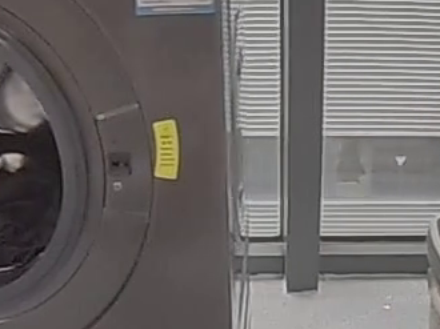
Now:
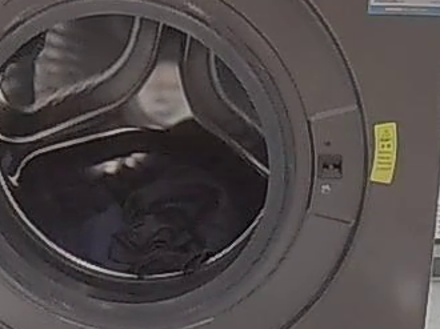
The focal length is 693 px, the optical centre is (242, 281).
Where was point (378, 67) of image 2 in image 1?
[152, 66]
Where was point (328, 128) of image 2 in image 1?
[113, 127]
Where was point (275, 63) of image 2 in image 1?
[59, 66]
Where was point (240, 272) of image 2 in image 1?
[49, 266]
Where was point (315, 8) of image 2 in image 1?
[89, 12]
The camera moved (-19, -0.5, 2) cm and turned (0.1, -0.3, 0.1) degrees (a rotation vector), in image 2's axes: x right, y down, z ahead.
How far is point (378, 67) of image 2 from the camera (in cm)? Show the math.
Match in image 1: (152, 66)
Lens distortion: too large to triangulate
Estimated depth ≈ 56.8 cm
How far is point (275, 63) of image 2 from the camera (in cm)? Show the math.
Match in image 1: (59, 66)
Lens distortion: too large to triangulate
Estimated depth ≈ 57.9 cm
